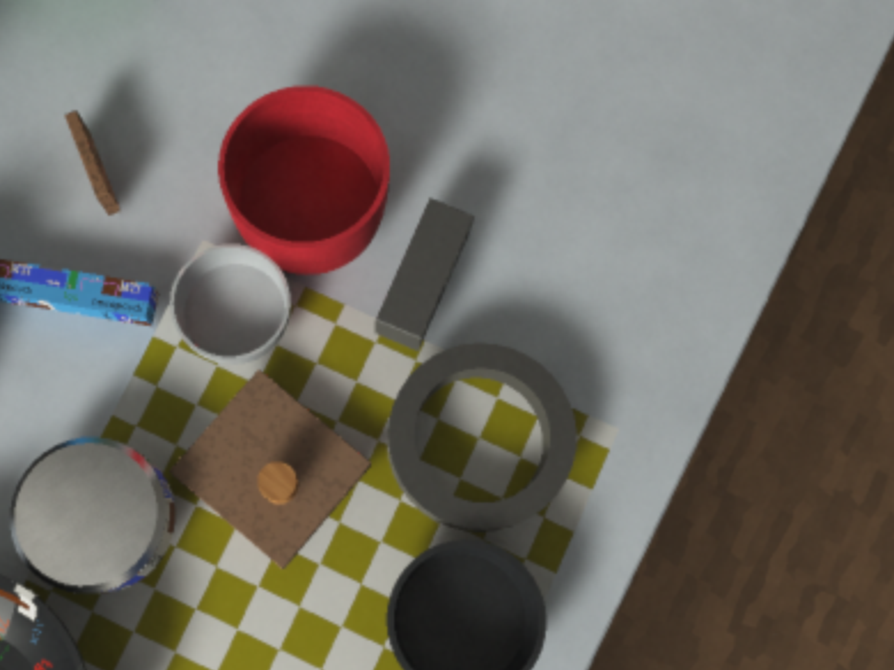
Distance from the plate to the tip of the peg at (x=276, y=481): 0.020 m
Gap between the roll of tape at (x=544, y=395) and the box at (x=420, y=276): 0.011 m
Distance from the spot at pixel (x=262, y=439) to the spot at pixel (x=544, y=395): 0.161 m
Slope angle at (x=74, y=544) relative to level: 0 degrees
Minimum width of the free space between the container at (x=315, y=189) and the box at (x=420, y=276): 0.021 m
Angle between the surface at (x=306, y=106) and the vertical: 1 degree
